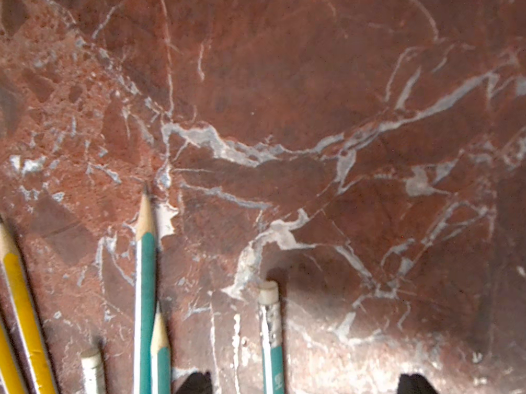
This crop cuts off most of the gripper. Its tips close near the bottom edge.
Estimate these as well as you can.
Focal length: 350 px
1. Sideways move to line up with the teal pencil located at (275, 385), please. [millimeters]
left by 11 mm
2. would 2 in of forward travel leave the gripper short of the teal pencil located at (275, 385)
no
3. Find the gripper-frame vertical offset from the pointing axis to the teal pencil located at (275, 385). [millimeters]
down by 27 mm
